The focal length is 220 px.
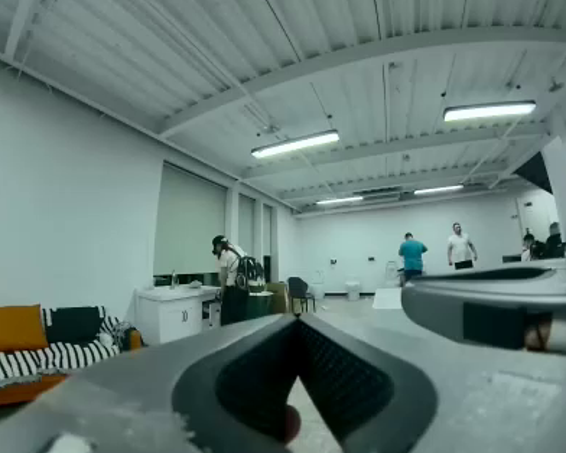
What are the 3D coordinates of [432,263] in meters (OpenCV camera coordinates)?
(3.553, 0.953, 4.632)

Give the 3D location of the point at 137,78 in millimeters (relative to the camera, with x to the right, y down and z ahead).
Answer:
(-1424, -1391, 1606)

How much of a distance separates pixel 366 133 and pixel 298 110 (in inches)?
43.02

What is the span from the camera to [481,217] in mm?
4199

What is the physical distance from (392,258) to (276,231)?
114.48 inches

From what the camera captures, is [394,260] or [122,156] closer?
[122,156]

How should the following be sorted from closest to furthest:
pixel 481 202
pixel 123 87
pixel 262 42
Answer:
pixel 262 42 < pixel 123 87 < pixel 481 202

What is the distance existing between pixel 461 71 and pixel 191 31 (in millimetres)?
2509

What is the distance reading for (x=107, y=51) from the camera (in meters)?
1.220

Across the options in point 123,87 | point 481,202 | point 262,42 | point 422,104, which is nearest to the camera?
point 262,42

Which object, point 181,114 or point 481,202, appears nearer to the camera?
point 181,114

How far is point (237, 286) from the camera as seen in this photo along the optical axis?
7.724 feet

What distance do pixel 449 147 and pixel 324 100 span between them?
2.589m

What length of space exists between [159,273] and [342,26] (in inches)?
128.50

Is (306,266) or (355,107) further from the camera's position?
(306,266)

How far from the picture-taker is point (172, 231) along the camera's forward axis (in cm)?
285.6

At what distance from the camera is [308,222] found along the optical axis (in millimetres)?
5963

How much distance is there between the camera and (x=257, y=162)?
11.916 feet

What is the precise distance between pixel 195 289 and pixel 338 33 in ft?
10.182

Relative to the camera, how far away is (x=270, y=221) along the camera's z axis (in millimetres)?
5294

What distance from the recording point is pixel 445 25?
3.309ft

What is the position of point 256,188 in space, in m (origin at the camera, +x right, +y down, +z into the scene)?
(-0.563, -0.797, 4.505)

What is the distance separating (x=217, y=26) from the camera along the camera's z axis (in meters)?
1.196
